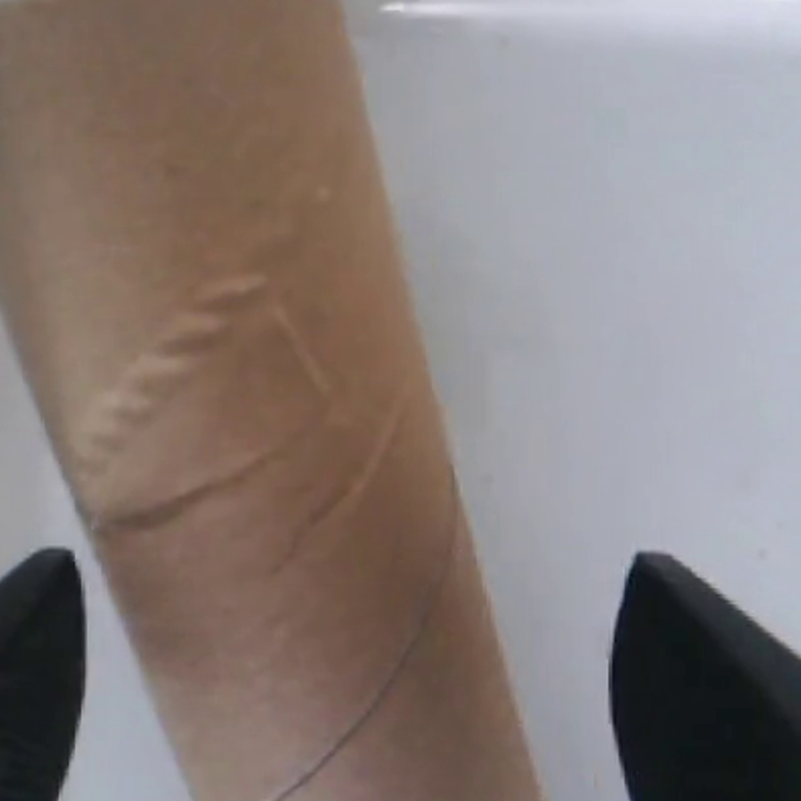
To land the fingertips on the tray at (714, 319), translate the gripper 0.061 m right, 0.019 m up and 0.060 m forward.
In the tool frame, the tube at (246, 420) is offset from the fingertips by 0.012 m left, 0.027 m up and 0.002 m back.
